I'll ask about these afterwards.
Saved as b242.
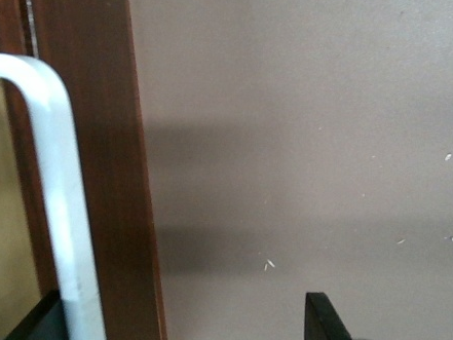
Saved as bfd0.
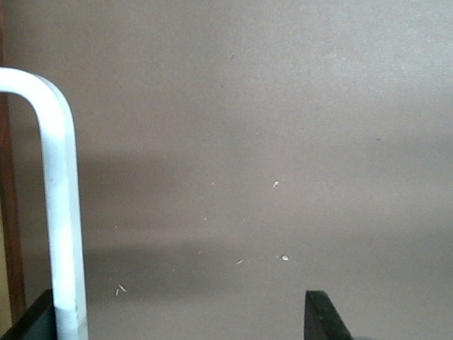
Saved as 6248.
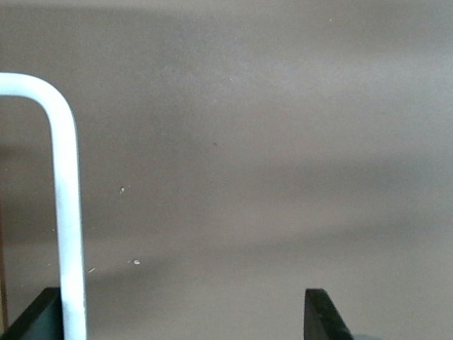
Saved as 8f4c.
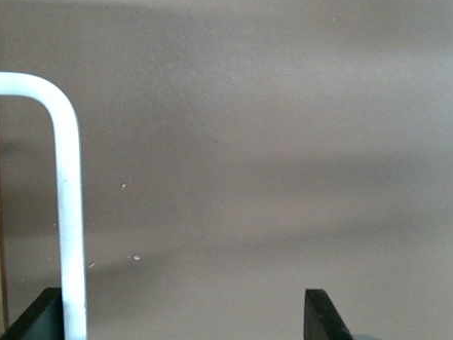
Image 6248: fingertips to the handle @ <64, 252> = 61 mm
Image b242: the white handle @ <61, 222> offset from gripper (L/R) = left 38 mm
